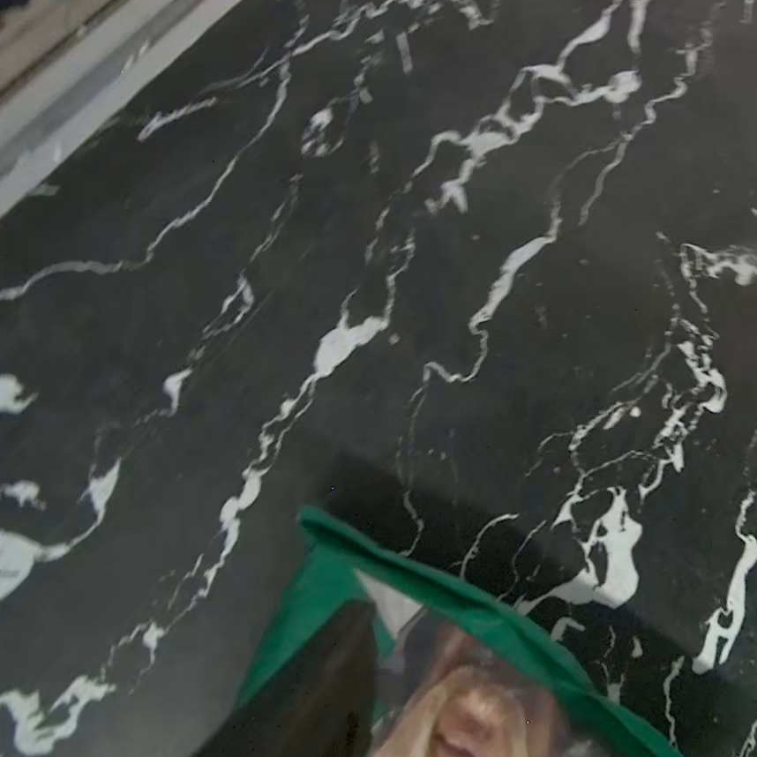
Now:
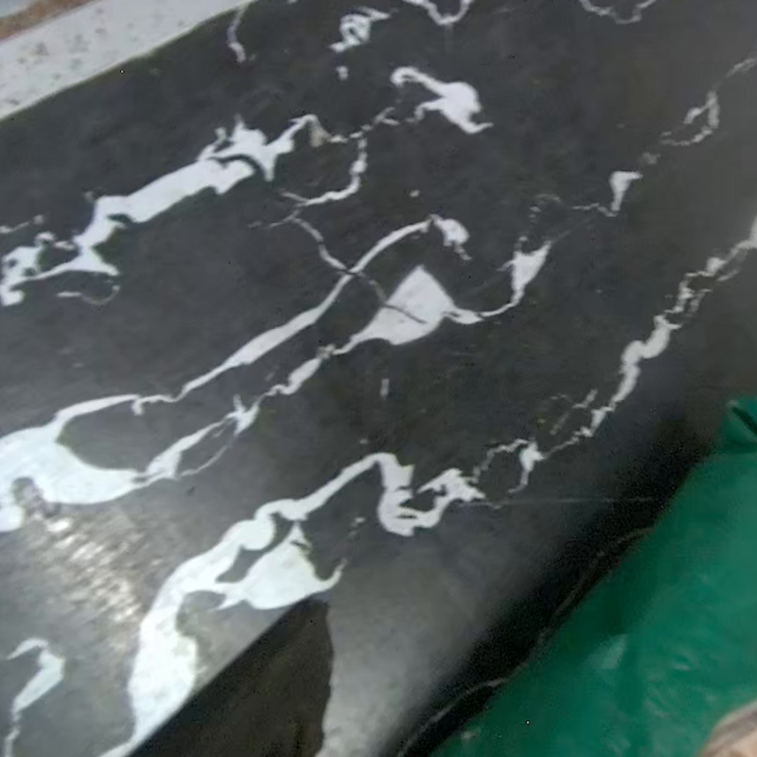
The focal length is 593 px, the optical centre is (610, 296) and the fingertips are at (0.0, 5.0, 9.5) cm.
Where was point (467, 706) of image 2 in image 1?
out of view
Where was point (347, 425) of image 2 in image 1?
out of view
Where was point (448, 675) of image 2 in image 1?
out of view
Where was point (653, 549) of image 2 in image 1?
[256, 666]
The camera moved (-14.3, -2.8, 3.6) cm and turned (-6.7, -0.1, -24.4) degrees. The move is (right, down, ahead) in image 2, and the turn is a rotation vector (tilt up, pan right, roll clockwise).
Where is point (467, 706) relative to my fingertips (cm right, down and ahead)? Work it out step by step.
In image 1: out of view, so can't triangulate
Estimated depth: about 14.6 cm
Right of the camera: about -3.5 cm
Down from the camera: about 9.5 cm
From the fingertips = (right, down, depth) - fingertips = (-3.5, 9.5, 14.6) - (0.0, 5.0, 9.5) = (-3.5, 4.5, 5.1) cm
Would the fingertips close on that exact spot? no
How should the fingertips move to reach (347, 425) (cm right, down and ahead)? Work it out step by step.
In image 1: out of view, so can't triangulate
Estimated depth: about 13.6 cm
Right of the camera: about -6.0 cm
Down from the camera: about 2.8 cm
From the fingertips = (right, down, depth) - fingertips = (-6.0, 2.8, 13.6) - (0.0, 5.0, 9.5) = (-6.0, -2.2, 4.1) cm
Would the fingertips close on that exact spot? no
